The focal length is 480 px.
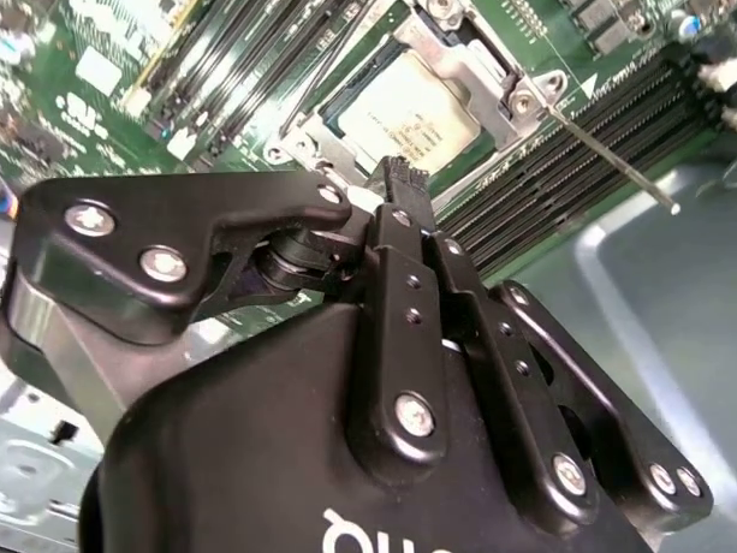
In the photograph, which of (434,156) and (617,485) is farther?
(434,156)

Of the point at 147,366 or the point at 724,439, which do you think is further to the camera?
the point at 724,439

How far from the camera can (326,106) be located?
0.586ft

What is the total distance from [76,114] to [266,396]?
0.575 ft

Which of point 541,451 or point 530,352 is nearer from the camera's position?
point 541,451

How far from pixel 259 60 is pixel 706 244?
176 millimetres

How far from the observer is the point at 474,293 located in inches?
4.32

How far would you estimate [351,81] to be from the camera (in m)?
0.173

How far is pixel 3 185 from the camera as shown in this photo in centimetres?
18.8

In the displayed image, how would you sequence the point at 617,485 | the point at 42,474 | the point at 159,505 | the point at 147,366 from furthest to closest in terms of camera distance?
the point at 42,474 → the point at 617,485 → the point at 147,366 → the point at 159,505

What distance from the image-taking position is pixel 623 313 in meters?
0.181

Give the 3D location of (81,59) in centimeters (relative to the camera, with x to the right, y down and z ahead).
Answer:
(-10.6, -8.0, 17.2)

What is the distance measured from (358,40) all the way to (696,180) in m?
0.145

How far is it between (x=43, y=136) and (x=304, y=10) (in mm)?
120

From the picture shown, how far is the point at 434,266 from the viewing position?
123 millimetres

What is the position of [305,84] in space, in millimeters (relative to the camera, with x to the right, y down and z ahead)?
(-23, -71, 176)

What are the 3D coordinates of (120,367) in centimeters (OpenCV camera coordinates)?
(-3.7, 1.3, 6.9)

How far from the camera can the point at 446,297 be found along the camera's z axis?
0.113 meters

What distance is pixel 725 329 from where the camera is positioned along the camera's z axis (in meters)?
0.153

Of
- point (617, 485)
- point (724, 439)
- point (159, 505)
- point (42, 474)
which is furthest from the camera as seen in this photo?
point (42, 474)

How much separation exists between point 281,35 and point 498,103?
0.268 ft

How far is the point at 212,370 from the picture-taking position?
6.7 cm

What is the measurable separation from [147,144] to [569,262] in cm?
18.7
